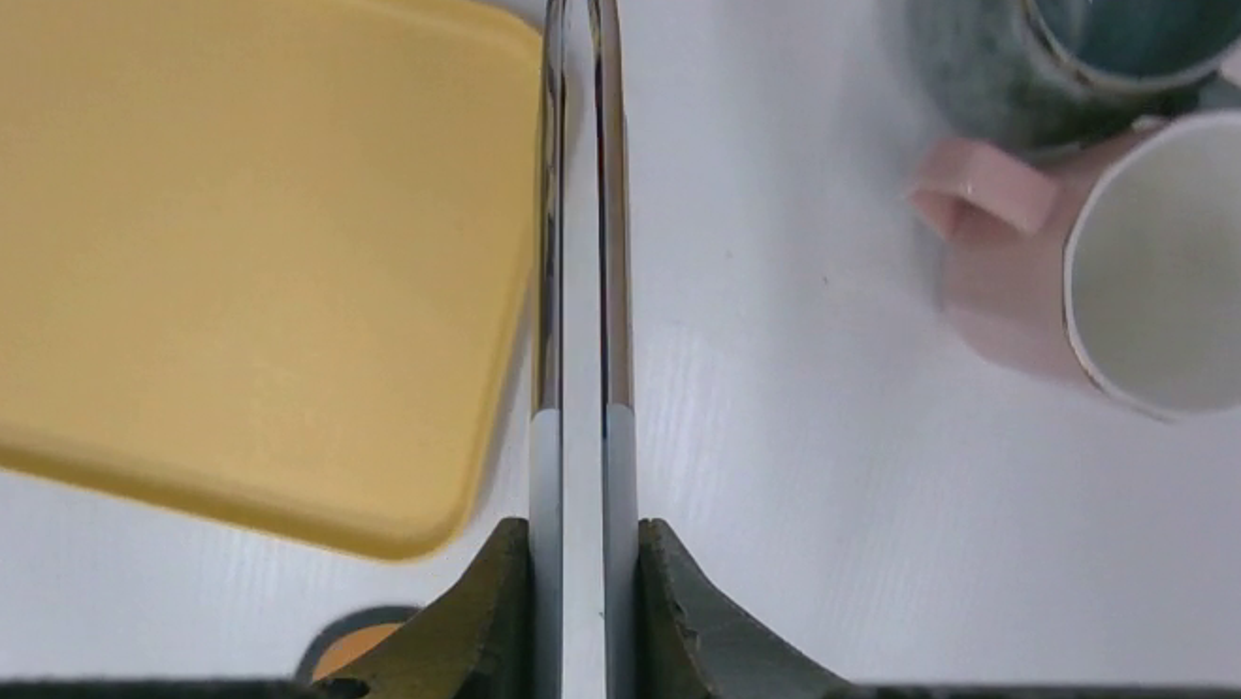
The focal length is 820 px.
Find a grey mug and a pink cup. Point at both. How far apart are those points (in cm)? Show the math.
Grey mug: pixel (1049, 63), depth ≈ 23.4 cm
Pink cup: pixel (1149, 268), depth ≈ 25.4 cm
Offset across the image ≈ 7.0 cm
Depth offset = 25.4 - 23.4 = 2.0 cm
Total distance = √(offset across the image² + depth offset²) = √(7.0² + 2.0²) = 7.3 cm
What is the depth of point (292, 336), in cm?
33.2
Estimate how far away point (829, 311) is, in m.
0.332
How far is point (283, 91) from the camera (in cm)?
31.1
